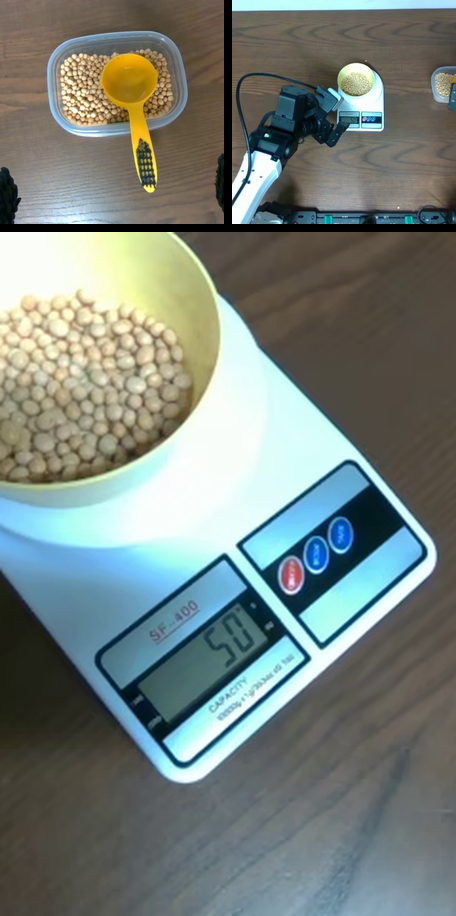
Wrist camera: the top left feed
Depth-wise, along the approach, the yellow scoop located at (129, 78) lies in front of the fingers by 17.4 cm.
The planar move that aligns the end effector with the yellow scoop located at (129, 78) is 2.4 cm to the right and 0.3 cm up.
